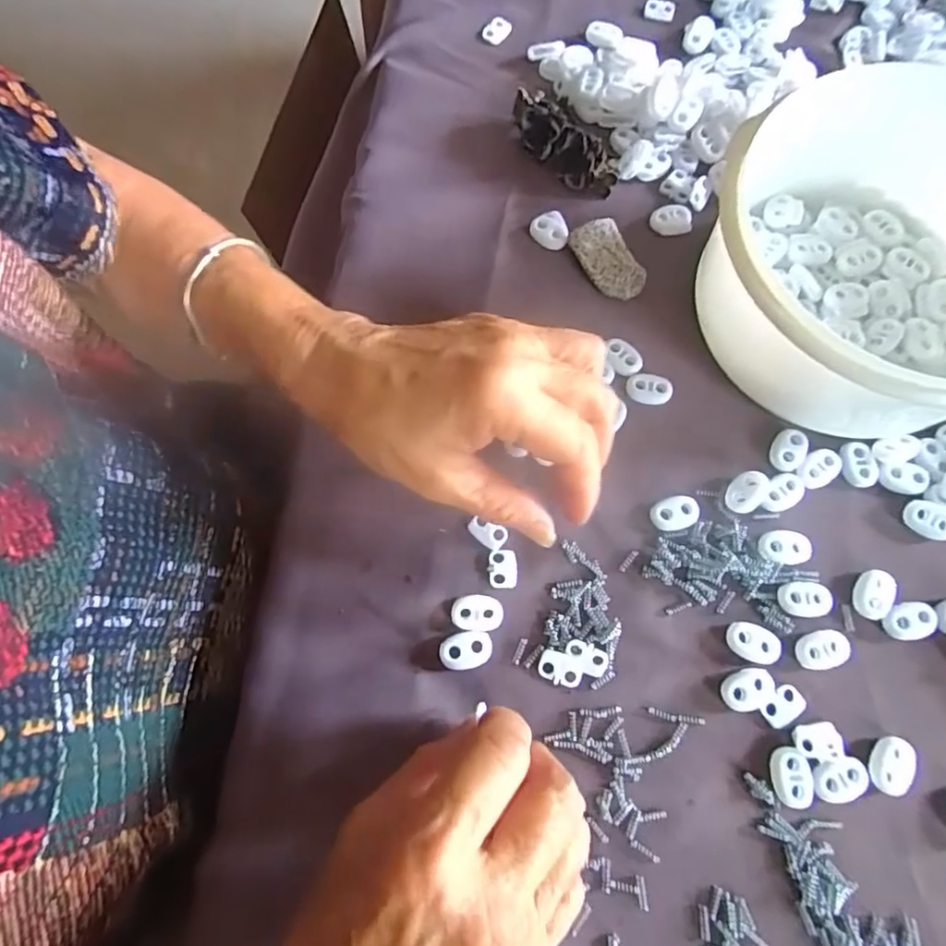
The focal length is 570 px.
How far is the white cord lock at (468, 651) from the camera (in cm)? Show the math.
Endpoints: (438, 651), (492, 651)
Real size ≈ 2.4 cm
Apparent size = 492 − 438 = 54 px
Distance = focal length × real size / apparent size = 570 × 2.4 / 54 = 25.3 cm
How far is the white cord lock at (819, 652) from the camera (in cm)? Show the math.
Endpoints: (794, 650), (851, 650)
Real size ≈ 2.5 cm
Apparent size = 851 − 794 = 57 px
Distance = focal length × real size / apparent size = 570 × 2.5 / 57 = 25.0 cm
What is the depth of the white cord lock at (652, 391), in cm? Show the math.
Endpoints: (625, 384), (672, 393)
Real size ≈ 2.4 cm
Apparent size = √((672 − 625)² + (393 − 384)²) = 48 px
Distance = focal length × real size / apparent size = 570 × 2.4 / 48 = 28.5 cm
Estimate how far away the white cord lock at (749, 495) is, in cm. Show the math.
Endpoints: (724, 493), (768, 492)
Real size ≈ 2.1 cm
Apparent size = √((768 − 724)² + (493 − 492)²) = 44 px
Distance = focal length × real size / apparent size = 570 × 2.1 / 44 = 27.2 cm
